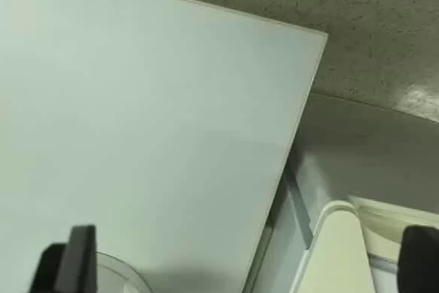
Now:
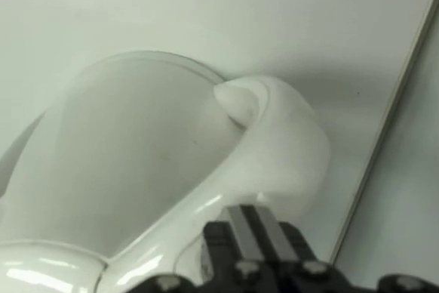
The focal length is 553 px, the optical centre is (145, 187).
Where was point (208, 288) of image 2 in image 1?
on the gripper
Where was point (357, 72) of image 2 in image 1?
[218, 277]
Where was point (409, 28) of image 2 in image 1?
[247, 254]
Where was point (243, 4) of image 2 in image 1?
[149, 230]
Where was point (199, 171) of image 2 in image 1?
out of view
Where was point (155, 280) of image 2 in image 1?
on the gripper
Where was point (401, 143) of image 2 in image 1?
out of view
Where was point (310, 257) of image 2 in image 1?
on the gripper
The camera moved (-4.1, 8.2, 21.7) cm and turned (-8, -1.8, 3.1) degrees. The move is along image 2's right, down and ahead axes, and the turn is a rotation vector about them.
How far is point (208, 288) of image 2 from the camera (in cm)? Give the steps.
In image 1: it moves with the camera, so can't triangulate
Depth by eye ≈ 13.1 cm
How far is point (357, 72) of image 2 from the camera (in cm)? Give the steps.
In image 1: (218, 277)
Lens distortion: small
With the camera's turn undone = (218, 277) rotated by (8, 1.8, -3.1) degrees = (237, 195)
Parallax in y = 195 - 72 = 123 px
Pixels from centre = 195 - 187 = 8 px
Depth = (focal length × move down - pixels from centre × move ahead) / parallax = (553 × 8.2 - 8 × 21.7) / 123 = (4534.6 - 173.6) / 123 = 4361 / 123 = 35.5 cm
